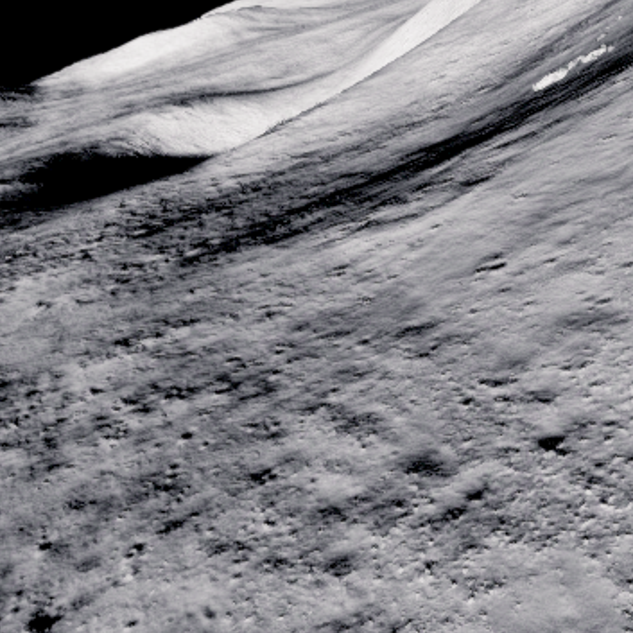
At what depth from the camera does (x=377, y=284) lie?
1662 centimetres

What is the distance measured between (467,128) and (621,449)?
25388mm

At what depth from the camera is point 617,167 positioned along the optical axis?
13.7 meters

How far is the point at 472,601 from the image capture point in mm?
7412

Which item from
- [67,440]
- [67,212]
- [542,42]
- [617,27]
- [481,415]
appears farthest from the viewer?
[67,212]

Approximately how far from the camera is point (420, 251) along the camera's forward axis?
16733 millimetres

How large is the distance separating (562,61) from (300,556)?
3244 cm

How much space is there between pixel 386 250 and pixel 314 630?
12.1m

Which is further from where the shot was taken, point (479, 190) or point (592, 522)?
point (479, 190)

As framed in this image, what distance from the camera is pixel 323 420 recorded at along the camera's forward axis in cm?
1239

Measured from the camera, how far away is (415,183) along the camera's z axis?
23877 millimetres

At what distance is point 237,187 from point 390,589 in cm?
4140

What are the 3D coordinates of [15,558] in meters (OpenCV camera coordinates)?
(-6.12, 4.97, 14.09)

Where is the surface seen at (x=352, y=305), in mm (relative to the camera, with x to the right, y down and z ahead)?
(1104, -356, 16237)

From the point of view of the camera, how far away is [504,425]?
9.33 meters

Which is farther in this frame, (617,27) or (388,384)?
(617,27)

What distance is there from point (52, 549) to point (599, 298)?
12287 millimetres

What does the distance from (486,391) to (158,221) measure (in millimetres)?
38331

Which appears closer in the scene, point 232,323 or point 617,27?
point 232,323

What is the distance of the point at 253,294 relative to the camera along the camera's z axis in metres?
21.5

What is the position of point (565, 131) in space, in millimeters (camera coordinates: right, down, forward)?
(8508, -6312, 17912)

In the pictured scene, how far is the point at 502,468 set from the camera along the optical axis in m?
8.68

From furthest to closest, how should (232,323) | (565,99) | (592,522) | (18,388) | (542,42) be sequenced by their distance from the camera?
(542,42) → (18,388) → (565,99) → (232,323) → (592,522)
